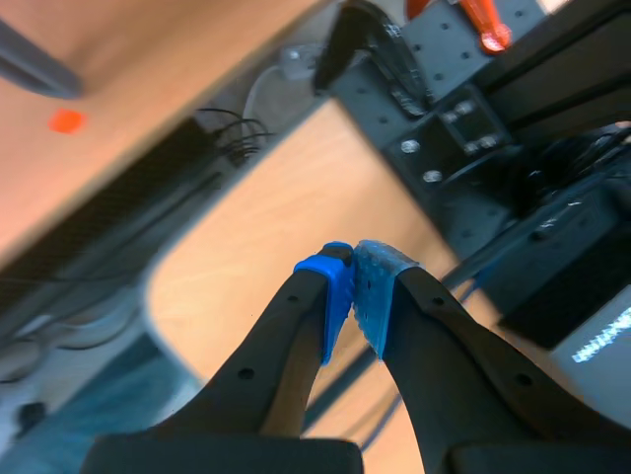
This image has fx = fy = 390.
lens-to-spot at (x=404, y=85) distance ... 0.314 meters
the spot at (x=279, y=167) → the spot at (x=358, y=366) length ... 0.178 meters
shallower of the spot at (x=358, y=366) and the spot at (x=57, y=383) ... The spot at (x=358, y=366)
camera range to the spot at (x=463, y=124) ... 0.298 meters
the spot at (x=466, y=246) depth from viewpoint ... 0.339 meters
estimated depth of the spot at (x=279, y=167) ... 0.325 meters
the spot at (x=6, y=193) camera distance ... 0.318 meters
